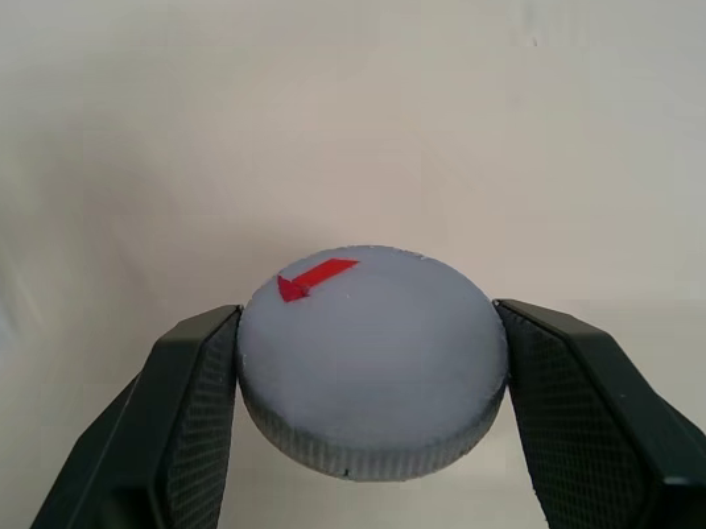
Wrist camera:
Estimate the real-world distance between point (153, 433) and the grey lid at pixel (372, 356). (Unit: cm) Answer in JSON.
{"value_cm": 3.8}
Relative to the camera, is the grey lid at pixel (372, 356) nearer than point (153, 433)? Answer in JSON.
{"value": false}
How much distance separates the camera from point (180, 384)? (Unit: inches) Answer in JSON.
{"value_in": 2.6}
